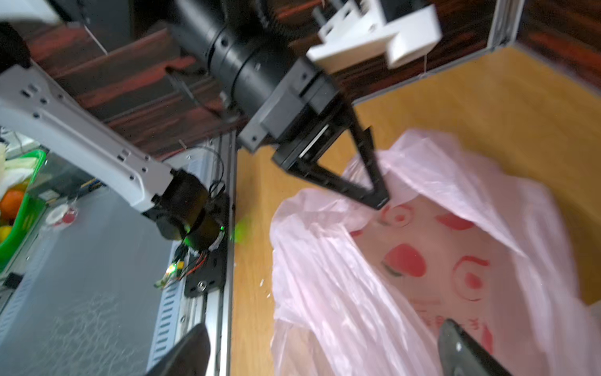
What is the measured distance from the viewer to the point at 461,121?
50.1cm

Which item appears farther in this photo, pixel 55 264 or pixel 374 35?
pixel 55 264

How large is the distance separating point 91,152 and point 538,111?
2.327 ft

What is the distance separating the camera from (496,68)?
557mm

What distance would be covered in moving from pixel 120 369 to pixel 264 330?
9.19 inches

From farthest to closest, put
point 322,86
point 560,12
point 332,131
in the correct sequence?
point 560,12 → point 332,131 → point 322,86

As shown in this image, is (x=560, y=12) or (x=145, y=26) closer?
(x=145, y=26)

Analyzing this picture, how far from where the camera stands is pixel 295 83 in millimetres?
154

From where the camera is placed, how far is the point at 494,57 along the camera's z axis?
1.902 ft

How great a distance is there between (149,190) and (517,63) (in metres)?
0.750

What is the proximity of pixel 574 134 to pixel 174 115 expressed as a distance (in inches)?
32.50

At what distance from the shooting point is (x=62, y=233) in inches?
27.72

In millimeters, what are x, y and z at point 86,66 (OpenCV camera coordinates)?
(-448, -240, 594)

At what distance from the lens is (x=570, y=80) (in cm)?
47.0

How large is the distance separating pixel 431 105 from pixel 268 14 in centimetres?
49.3

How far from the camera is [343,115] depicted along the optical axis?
181mm

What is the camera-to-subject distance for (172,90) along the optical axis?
64.9 centimetres

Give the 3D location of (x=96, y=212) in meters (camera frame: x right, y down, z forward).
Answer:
(-0.509, 0.056, 0.714)

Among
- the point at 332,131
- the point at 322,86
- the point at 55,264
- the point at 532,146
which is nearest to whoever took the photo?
the point at 322,86

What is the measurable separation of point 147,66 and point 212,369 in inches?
22.56

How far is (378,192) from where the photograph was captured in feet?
0.642

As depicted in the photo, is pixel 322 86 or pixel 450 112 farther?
pixel 450 112

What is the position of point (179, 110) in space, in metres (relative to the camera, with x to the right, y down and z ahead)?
(-0.298, -0.182, 0.687)
